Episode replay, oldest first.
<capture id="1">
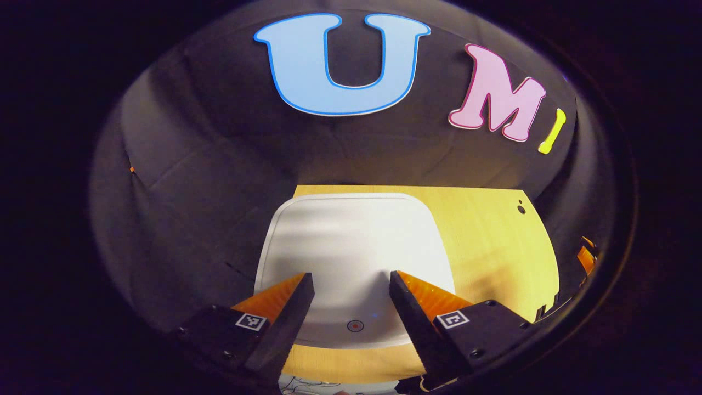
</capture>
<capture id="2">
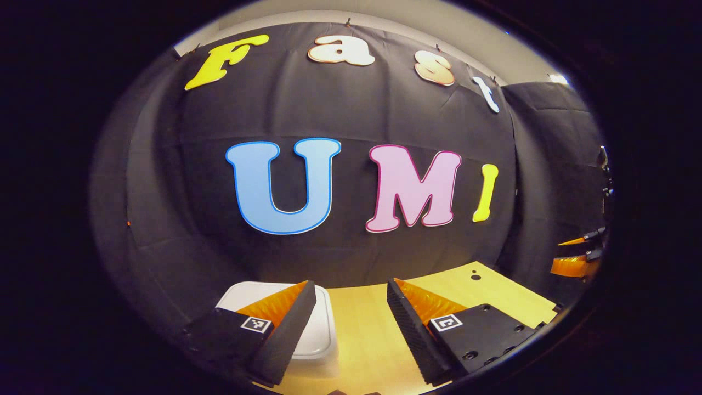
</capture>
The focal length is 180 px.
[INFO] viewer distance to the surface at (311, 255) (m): 0.569
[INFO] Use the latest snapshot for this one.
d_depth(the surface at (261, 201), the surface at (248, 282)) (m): 0.176
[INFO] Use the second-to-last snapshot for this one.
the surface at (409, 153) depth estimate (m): 0.466
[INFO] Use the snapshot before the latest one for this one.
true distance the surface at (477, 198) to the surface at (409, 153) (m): 0.407
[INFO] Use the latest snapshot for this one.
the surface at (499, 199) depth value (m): 0.609
